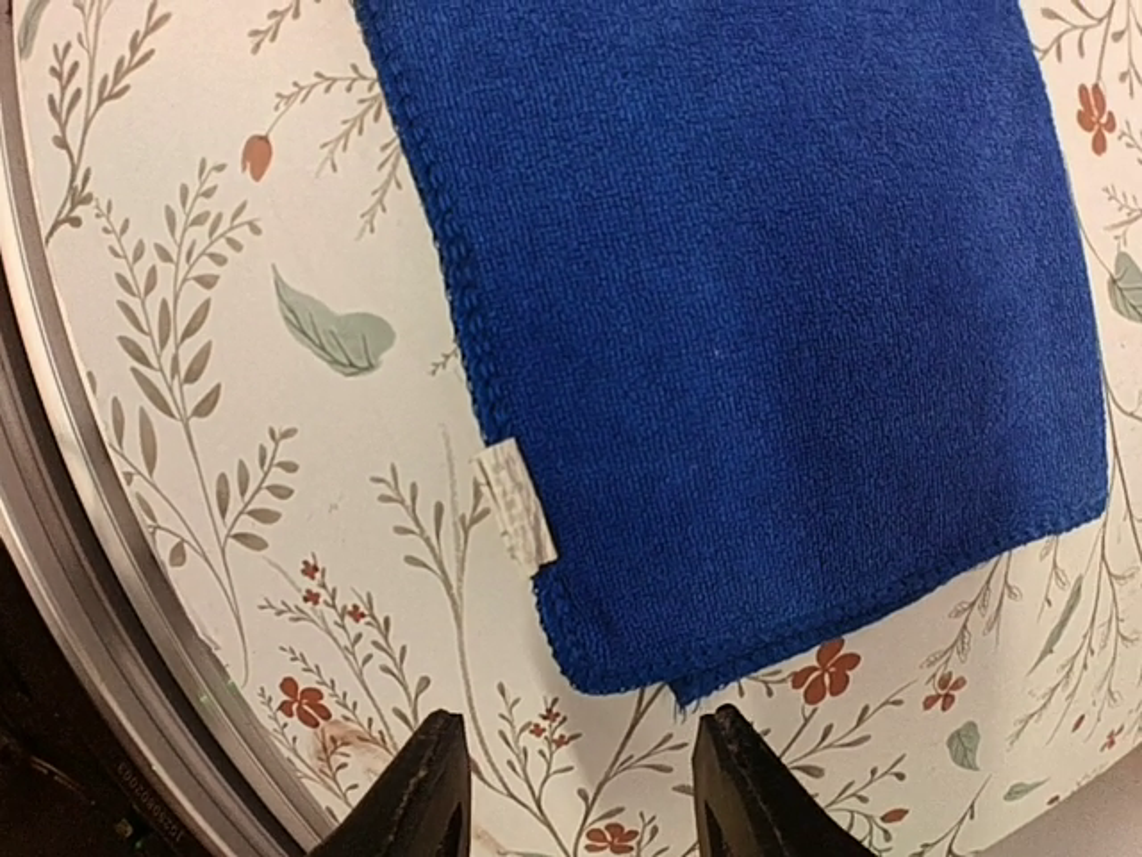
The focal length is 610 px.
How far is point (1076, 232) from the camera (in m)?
0.102
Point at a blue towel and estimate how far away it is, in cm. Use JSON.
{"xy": [759, 240], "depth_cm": 10.6}
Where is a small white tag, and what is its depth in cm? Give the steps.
Location: (502, 468)
Edges: (492, 447), (539, 567)
Size in the image = sqrt((539 - 492)^2 + (567 - 447)^2) = 129 px
True size: about 2.6 cm
Depth = focal length * true size / size in the image = 610 * 2.6 / 129 = 12.3 cm
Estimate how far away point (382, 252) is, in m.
0.105
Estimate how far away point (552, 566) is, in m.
0.119
